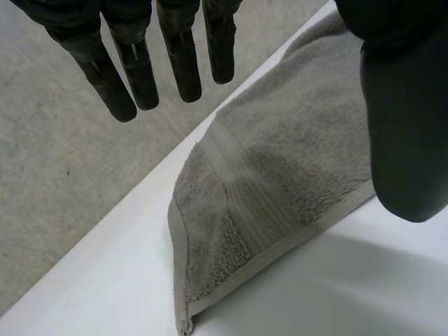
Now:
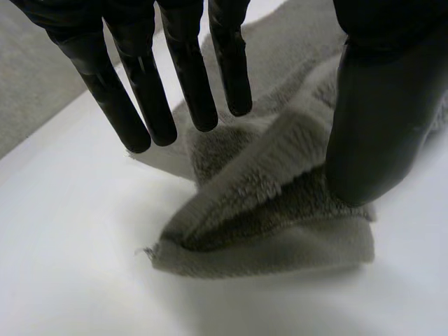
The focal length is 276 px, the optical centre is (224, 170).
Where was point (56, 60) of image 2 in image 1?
[132, 129]
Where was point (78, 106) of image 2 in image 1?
[156, 178]
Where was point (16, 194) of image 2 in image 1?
[78, 311]
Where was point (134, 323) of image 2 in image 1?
out of view
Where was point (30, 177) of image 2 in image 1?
[97, 282]
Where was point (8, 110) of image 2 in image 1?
[83, 190]
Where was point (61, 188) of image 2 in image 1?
[135, 314]
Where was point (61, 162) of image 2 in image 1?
[136, 260]
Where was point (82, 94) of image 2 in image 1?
[160, 163]
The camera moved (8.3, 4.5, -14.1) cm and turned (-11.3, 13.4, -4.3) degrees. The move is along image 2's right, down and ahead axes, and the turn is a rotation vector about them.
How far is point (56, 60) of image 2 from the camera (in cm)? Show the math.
Same point in image 1: (132, 129)
Lens distortion: small
Without the rotation = (132, 129) rotated by (11.3, -13.4, 4.3) degrees = (51, 51)
Disparity in y = 51 − 60 = -9 px, too small to triangulate
Estimated depth ≈ 59.2 cm
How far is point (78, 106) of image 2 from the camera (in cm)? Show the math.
Same point in image 1: (156, 178)
Lens distortion: small
Without the rotation = (156, 178) rotated by (11.3, -13.4, 4.3) degrees = (82, 113)
Disparity in y = 113 − 106 = 7 px, too small to triangulate
Estimated depth ≈ 58.3 cm
